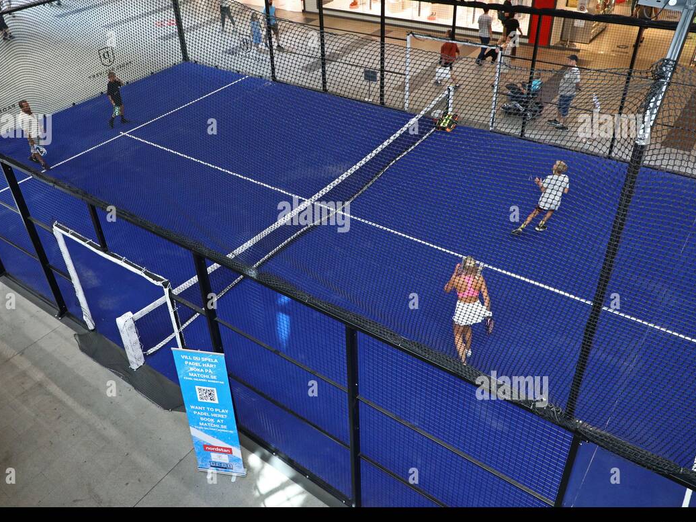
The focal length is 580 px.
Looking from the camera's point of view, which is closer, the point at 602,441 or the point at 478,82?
the point at 602,441

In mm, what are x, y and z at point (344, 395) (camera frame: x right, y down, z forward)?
(-36, 1341, 5804)

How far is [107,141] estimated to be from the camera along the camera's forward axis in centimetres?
1119

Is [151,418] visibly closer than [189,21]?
Yes

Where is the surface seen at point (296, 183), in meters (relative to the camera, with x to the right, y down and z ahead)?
(-0.86, -1.29, 9.57)

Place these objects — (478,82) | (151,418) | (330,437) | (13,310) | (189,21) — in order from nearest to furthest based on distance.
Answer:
(330,437) → (151,418) → (13,310) → (478,82) → (189,21)

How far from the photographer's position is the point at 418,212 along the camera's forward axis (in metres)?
8.77

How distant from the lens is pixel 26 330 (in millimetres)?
6825

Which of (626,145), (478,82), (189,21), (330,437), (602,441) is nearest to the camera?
(602,441)

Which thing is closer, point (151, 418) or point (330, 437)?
point (330, 437)

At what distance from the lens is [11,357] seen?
6.46 m

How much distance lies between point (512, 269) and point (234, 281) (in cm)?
363

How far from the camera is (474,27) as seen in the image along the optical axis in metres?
15.9

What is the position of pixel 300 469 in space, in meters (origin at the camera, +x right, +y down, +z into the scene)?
(-0.43, 1.87, 5.21)

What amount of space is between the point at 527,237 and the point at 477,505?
4305 millimetres

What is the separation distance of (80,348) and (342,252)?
11.6 feet

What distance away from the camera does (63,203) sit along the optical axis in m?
9.39

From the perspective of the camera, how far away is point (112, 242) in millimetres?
8271

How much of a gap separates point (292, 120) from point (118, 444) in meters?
7.72

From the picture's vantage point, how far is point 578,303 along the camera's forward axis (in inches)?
280

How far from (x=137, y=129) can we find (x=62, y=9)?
837 centimetres

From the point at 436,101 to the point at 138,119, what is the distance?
6.27 meters

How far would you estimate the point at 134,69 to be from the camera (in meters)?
14.3
